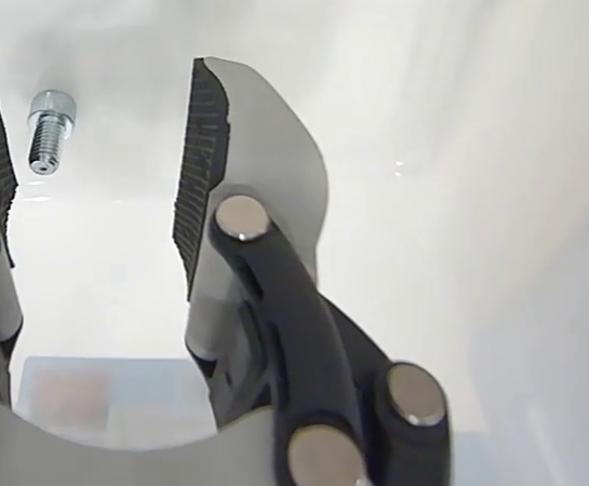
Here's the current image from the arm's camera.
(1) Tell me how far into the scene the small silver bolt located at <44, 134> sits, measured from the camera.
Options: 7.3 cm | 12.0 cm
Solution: 12.0 cm
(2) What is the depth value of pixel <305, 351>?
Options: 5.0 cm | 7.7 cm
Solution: 7.7 cm
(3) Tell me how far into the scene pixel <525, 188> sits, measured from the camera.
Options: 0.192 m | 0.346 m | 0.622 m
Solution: 0.192 m
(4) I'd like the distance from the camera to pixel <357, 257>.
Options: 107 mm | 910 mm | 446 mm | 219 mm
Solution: 219 mm
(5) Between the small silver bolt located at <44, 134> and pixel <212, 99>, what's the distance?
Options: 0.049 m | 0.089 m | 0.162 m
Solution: 0.049 m
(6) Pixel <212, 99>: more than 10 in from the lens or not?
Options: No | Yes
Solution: No
